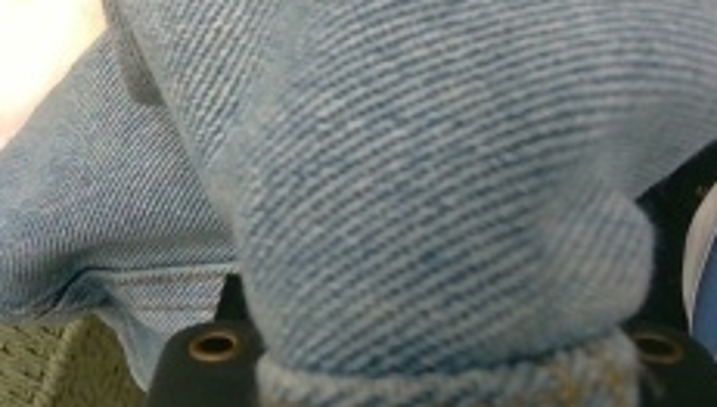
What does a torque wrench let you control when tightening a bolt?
The tightening torque applied
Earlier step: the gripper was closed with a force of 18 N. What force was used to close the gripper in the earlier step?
The gripper was closed with a force of 18 N.
Quick one: how much further out is the surface at (100,380) than the surface at (361,116)? Use m. No need to be exact.
0.30 meters
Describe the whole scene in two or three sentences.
Light blue denim fills most of the view, bunched up close to the camera with its diagonal weave clearly visible. Dark gripper parts with brass-coloured rings show at the bottom on either side of it. A green textured surface is visible in the lower left corner, and the upper left corner is bright and pale.
Depth-wise, the surface at (262,26) or the surface at (91,349): which comes first?
the surface at (262,26)
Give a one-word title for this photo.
Denim
Looking at this photo, what's the depth of the fabric at pixel (426,132)? Use m. No need to be exact.
0.06 meters
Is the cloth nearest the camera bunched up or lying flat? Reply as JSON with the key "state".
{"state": "bunched up"}
Which one is closer up, the surface at (330,209) or the surface at (715,327)?
the surface at (330,209)
